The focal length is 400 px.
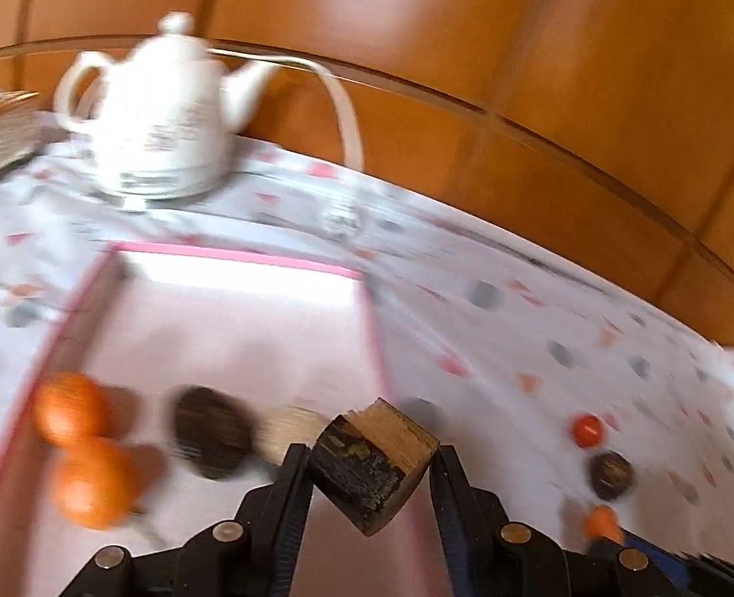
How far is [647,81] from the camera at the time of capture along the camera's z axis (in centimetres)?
37.1

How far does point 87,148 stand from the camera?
1.275 ft

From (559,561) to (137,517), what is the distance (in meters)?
0.169

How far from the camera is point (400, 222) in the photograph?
1.545 ft

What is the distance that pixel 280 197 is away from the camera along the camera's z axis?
1.421 ft

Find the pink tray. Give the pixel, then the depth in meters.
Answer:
[242,311], 0.268 meters

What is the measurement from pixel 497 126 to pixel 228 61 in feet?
1.130

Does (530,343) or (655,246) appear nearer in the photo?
(530,343)

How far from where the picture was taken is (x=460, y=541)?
74mm

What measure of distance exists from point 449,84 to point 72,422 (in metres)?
0.482

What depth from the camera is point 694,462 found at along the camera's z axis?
0.306 metres

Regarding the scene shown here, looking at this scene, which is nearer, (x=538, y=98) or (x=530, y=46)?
(x=530, y=46)

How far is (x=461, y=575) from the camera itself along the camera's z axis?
0.068 meters

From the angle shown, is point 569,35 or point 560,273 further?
point 560,273

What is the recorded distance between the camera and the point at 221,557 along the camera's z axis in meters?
0.064

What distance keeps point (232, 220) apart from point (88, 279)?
0.153 metres

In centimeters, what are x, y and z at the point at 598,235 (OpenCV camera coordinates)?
(32.8, -9.8, 50.5)

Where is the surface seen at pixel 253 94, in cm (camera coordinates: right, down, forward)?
(-11.5, -21.2, 36.6)
